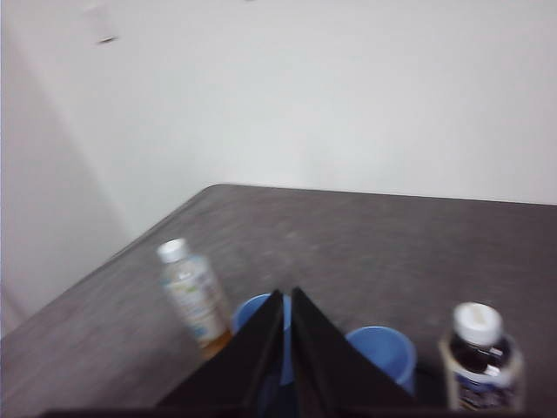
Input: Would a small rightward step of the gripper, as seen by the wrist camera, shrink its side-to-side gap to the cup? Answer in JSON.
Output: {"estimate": "yes"}
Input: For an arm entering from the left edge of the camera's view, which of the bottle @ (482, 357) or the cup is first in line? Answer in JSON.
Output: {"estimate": "the cup"}
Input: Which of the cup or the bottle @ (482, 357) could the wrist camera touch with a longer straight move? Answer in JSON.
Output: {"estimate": "the cup"}
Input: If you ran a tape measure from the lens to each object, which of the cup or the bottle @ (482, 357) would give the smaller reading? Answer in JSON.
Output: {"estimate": "the bottle"}
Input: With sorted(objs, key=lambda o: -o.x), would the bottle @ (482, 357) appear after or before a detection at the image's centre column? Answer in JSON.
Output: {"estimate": "before"}
